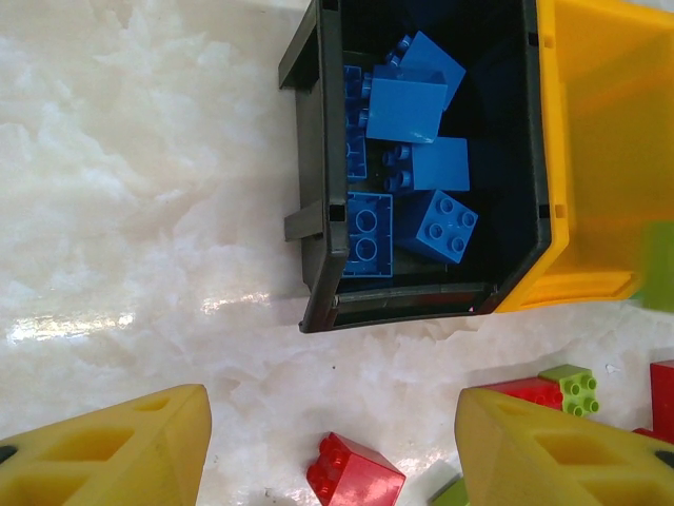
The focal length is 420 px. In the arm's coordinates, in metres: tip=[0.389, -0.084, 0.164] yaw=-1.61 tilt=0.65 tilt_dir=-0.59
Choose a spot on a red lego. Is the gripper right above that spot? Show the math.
Red lego: pixel (350, 474)
Spot straight below the gripper: (235, 339)
Error right in the image ~ 0.057 m
Error up in the image ~ -0.070 m
Image right, in the arm's axes = (cos(yaw), sin(yaw)) = (cos(-1.61), sin(-1.61)) = (-0.039, -0.999)
Image up, in the arm's axes = (-sin(yaw), cos(yaw)) = (0.999, -0.039)
Move = error right * image right + error up * image up = 0.057 * (-0.039, -0.999) + (-0.070) * (0.999, -0.039) = (-0.072, -0.054) m
New position = tip + move = (0.389, -0.084) + (-0.072, -0.054) = (0.317, -0.138) m
Distance to move = sqrt((-0.072)**2 + (-0.054)**2) = 0.090 m
Lined up (within 0.02 m)? 0.090 >= 0.02, so no
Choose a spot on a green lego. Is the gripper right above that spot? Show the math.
Green lego: pixel (576, 382)
Spot straight below the gripper: (235, 339)
Error right in the image ~ 0.230 m
Error up in the image ~ -0.035 m
Image right, in the arm's axes = (cos(yaw), sin(yaw)) = (cos(-1.61), sin(-1.61)) = (-0.039, -0.999)
Image up, in the arm's axes = (-sin(yaw), cos(yaw)) = (0.999, -0.039)
Move = error right * image right + error up * image up = 0.230 * (-0.039, -0.999) + (-0.035) * (0.999, -0.039) = (-0.044, -0.228) m
New position = tip + move = (0.389, -0.084) + (-0.044, -0.228) = (0.345, -0.312) m
Distance to move = sqrt((-0.044)**2 + (-0.228)**2) = 0.232 m
Lined up (within 0.02 m)? 0.232 >= 0.02, so no
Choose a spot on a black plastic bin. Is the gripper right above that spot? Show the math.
Black plastic bin: pixel (490, 36)
Spot straight below the gripper: (235, 339)
Error right in the image ~ 0.127 m
Error up in the image ~ 0.170 m
Image right, in the arm's axes = (cos(yaw), sin(yaw)) = (cos(-1.61), sin(-1.61)) = (-0.039, -0.999)
Image up, in the arm's axes = (-sin(yaw), cos(yaw)) = (0.999, -0.039)
Move = error right * image right + error up * image up = 0.127 * (-0.039, -0.999) + 0.170 * (0.999, -0.039) = (0.165, -0.134) m
New position = tip + move = (0.389, -0.084) + (0.165, -0.134) = (0.554, -0.218) m
Distance to move = sqrt(0.165**2 + (-0.134)**2) = 0.213 m
Lined up (within 0.02 m)? 0.213 >= 0.02, so no
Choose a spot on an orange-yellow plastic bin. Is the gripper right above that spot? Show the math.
Orange-yellow plastic bin: pixel (607, 50)
Spot straight below the gripper: (235, 339)
Error right in the image ~ 0.223 m
Error up in the image ~ 0.184 m
Image right, in the arm's axes = (cos(yaw), sin(yaw)) = (cos(-1.61), sin(-1.61)) = (-0.039, -0.999)
Image up, in the arm's axes = (-sin(yaw), cos(yaw)) = (0.999, -0.039)
Move = error right * image right + error up * image up = 0.223 * (-0.039, -0.999) + 0.184 * (0.999, -0.039) = (0.175, -0.230) m
New position = tip + move = (0.389, -0.084) + (0.175, -0.230) = (0.564, -0.314) m
Distance to move = sqrt(0.175**2 + (-0.230)**2) = 0.289 m
Lined up (within 0.02 m)? 0.289 >= 0.02, so no
